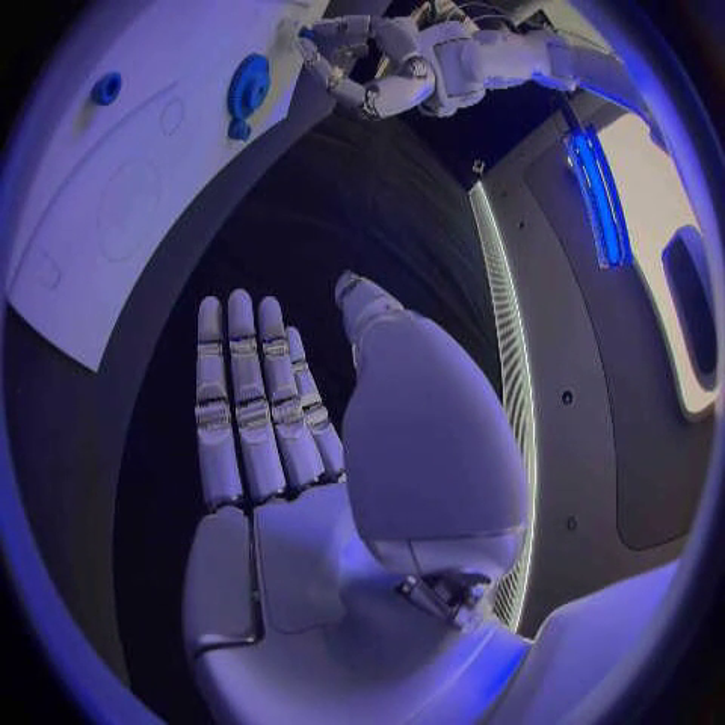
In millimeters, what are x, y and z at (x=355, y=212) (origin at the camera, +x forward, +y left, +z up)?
(933, 12, 606)

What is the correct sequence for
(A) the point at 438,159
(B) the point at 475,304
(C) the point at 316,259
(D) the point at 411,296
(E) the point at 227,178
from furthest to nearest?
(A) the point at 438,159 → (B) the point at 475,304 → (D) the point at 411,296 → (C) the point at 316,259 → (E) the point at 227,178

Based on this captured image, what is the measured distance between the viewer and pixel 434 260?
4.064ft

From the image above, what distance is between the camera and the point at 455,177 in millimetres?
2150

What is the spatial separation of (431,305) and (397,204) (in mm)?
585

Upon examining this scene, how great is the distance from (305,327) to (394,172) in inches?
49.69

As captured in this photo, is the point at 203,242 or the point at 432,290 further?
the point at 432,290

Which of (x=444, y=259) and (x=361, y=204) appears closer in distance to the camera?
(x=361, y=204)

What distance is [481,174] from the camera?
80.04 inches

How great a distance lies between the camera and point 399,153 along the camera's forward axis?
1398 millimetres

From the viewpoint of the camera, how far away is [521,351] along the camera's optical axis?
1407 mm

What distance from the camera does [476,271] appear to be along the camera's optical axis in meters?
1.652

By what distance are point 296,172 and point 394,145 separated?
1.175 metres

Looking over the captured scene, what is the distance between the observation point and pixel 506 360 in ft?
4.844

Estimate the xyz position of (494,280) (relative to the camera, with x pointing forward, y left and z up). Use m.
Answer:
(1.776, -1.418, 0.673)

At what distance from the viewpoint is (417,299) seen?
40.89 inches

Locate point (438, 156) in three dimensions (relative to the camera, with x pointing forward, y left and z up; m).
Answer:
(2.014, -1.049, 2.132)

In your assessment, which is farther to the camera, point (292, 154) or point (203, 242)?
point (292, 154)

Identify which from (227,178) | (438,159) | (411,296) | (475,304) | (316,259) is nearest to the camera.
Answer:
(227,178)

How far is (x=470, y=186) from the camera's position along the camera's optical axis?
2229mm

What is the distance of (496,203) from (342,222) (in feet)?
7.406

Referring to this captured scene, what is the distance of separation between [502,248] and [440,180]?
88.4 centimetres

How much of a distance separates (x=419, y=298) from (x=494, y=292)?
129.8 cm
